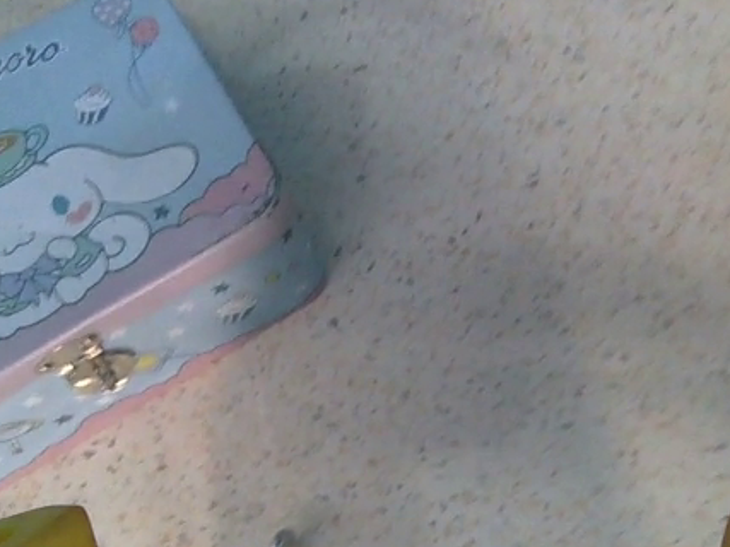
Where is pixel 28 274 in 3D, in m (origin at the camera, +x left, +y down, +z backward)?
(0.107, 0.000, -0.218)

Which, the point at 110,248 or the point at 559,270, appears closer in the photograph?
the point at 110,248

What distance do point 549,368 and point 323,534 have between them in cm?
10.4

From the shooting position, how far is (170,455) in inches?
10.34

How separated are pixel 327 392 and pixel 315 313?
0.034 meters

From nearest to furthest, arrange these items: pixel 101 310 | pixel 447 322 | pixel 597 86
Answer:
pixel 101 310 → pixel 447 322 → pixel 597 86

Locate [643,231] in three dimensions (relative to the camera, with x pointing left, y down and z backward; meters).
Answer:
(-0.113, -0.017, -0.265)

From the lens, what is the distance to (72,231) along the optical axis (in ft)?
0.725

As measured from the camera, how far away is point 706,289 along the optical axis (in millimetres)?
252

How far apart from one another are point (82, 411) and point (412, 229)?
0.147 meters

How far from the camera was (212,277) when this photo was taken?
22.3cm

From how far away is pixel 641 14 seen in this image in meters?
0.309

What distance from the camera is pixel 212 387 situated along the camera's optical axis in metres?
0.271

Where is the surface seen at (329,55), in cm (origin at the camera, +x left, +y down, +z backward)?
(1.7, -10.6, -33.0)

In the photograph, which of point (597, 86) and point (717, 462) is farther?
point (597, 86)

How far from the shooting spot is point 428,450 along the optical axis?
0.807 ft

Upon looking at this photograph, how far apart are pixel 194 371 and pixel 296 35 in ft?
0.575

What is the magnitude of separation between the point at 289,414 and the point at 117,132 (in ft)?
0.394

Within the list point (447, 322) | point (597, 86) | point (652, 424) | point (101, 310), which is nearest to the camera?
point (101, 310)

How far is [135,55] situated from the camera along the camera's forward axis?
0.805ft

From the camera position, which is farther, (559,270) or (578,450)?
(559,270)

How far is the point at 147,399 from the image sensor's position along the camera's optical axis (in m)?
0.272

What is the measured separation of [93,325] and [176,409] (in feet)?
0.234
